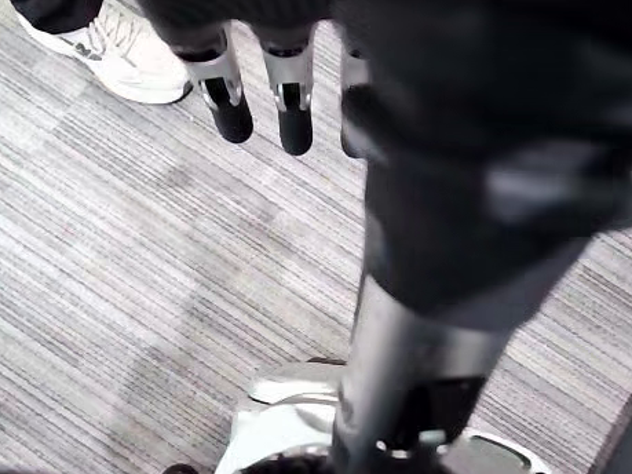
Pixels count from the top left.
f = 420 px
Depth of the point at (241, 36) from the viewer in inches?
Somewhere near 25.4 inches.

Let me know the depth of the point at (506, 55). Measure in inches.
Close to 1.9 inches.

How much distance separates the camera from the point at (64, 324) in inches?
About 22.6 inches from the camera.

What's the camera depth reading for the point at (214, 232) in inches?
Roughly 23.4 inches.

